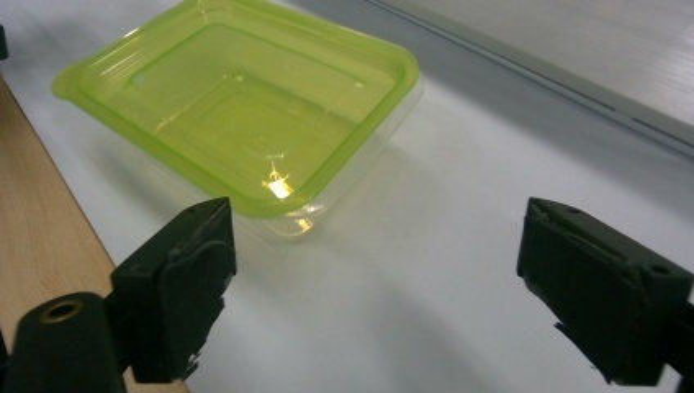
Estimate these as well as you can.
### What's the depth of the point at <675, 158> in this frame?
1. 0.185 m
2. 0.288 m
1

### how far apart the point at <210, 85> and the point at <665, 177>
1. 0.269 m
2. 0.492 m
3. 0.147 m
1

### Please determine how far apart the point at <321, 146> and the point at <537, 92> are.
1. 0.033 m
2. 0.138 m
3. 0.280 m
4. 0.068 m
2

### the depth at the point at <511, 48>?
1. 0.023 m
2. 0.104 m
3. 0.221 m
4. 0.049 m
3

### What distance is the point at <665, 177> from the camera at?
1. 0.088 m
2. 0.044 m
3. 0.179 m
3

